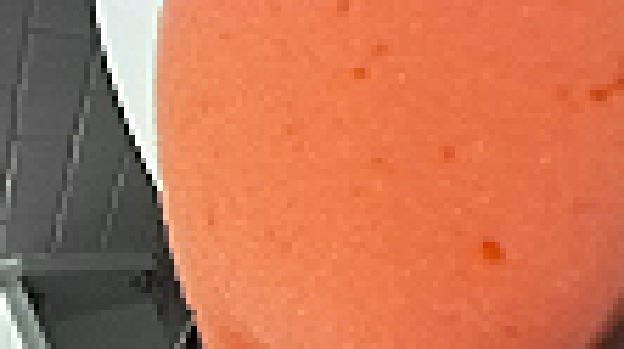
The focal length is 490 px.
Give me the range from the camera to the point at (132,182). 86.8cm
From where this photo was taken, how far away is the point at (30,87)? 67.8cm
Is the point at (47,216) or the point at (104,301) the nearer one? the point at (47,216)
Depth-wise, which is further back, the point at (19,92) or the point at (81,278)? the point at (81,278)
I'm checking: the point at (75,227) further than 41cm from the camera? yes
If you stretched a string from the point at (81,278) straight to the point at (104,301), how long would it be? 9.0cm
